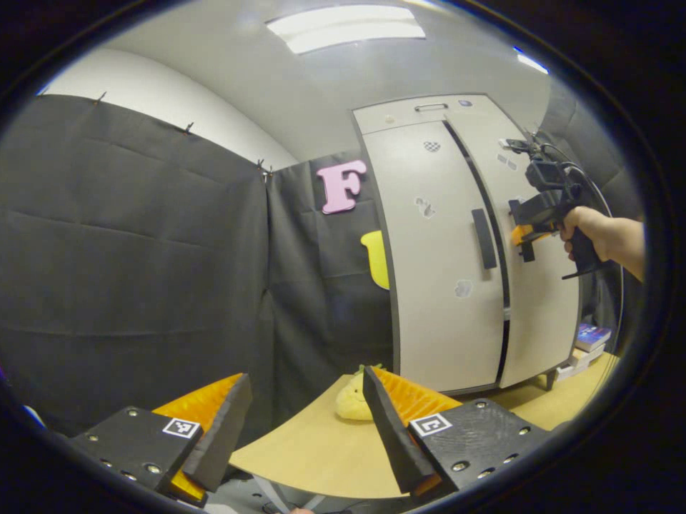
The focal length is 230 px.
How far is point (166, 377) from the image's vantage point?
0.516m

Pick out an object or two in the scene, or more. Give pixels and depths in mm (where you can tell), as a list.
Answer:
- table (312, 450)
- tall shoe cabinet (455, 243): 477 mm

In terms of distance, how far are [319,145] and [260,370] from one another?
8.201ft

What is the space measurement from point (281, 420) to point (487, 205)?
1546 mm

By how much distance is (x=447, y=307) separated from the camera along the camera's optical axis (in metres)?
0.463

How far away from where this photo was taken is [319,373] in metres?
1.100

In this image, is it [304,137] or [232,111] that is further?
[304,137]

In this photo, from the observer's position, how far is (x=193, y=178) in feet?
2.635

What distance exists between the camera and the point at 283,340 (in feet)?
3.784

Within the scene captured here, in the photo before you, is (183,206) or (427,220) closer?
(427,220)

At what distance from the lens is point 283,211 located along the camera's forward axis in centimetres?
125.8

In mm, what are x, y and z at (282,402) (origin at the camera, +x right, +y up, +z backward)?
(-318, -995, -1081)

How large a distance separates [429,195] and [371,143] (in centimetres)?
24.8

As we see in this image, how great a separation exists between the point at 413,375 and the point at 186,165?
3.942ft

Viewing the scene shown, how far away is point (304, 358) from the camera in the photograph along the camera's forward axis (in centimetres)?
112.3

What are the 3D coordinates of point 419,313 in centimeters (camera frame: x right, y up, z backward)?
(17.7, -14.2, -48.2)

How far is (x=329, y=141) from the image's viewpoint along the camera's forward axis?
2.260 metres

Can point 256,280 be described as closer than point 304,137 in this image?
Yes
